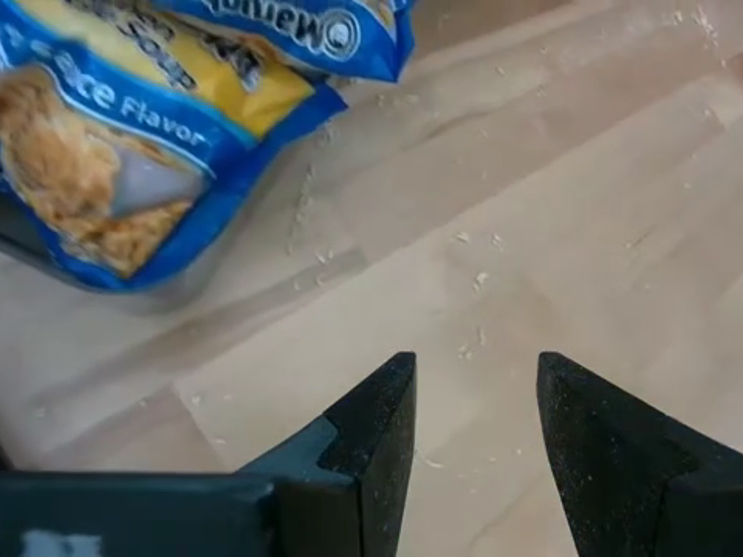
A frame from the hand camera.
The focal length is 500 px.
gripper lateral delta to the blue packets at (132, 107):
0.113 m left
forward fingertip travel left to the blue packets at (132, 107):
0.085 m
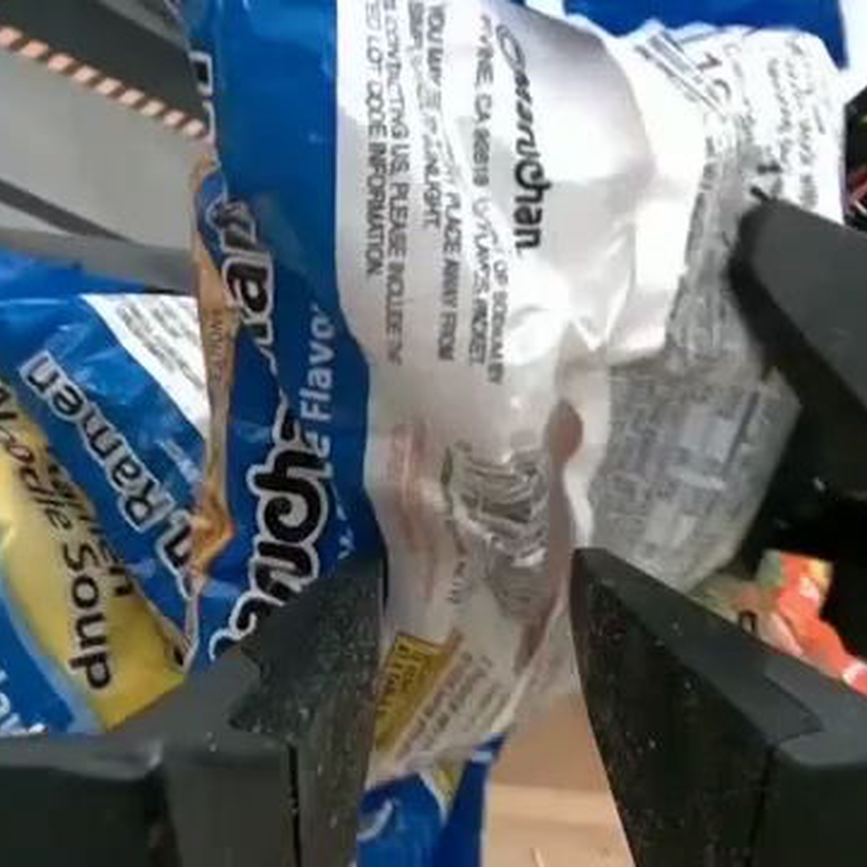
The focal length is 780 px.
gripper lateral delta to the blue-and-white packet at (516, 362):
0.003 m right
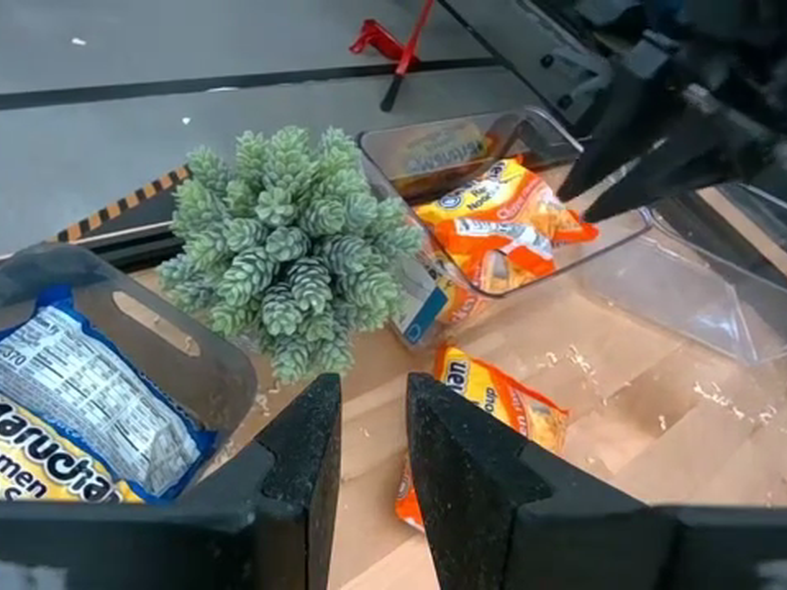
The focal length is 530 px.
gripper lateral delta to the blue-and-yellow packet at (38, 428):
0.137 m left
